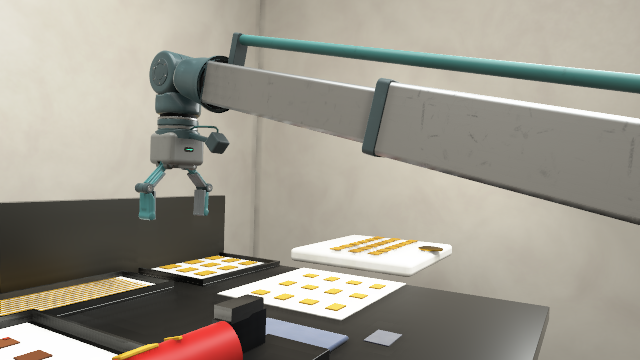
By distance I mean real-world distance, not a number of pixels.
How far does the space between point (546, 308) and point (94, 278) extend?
4.743 ft

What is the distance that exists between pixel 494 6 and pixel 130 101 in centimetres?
210.2

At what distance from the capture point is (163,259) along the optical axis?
5.876ft

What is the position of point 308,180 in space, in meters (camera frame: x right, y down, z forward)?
(-0.081, 0.004, 3.201)

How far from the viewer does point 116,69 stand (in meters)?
2.410

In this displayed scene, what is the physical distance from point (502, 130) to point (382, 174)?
254.0 cm

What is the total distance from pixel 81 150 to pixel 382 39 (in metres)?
1.879

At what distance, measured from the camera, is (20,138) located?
201.4cm

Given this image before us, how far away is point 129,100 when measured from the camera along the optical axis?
248.3cm

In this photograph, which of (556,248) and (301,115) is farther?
(556,248)

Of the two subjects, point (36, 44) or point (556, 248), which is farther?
point (556, 248)

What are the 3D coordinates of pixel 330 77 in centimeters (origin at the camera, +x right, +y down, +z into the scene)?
(7.2, -70.2, 311.5)

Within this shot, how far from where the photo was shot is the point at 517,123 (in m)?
0.382

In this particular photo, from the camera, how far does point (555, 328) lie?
2411 millimetres

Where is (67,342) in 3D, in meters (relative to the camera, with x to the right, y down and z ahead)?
(-0.532, 0.342, 0.958)

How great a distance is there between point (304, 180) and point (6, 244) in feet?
6.819

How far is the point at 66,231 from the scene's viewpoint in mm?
1453

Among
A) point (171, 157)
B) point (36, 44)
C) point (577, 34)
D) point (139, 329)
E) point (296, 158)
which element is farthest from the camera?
point (296, 158)

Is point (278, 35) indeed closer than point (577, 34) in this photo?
No

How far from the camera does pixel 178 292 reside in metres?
1.445

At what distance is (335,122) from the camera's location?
1.660 ft

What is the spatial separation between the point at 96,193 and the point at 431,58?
89.17 inches

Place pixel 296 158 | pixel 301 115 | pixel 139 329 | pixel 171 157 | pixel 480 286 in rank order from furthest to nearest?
pixel 296 158 > pixel 480 286 > pixel 139 329 > pixel 171 157 > pixel 301 115
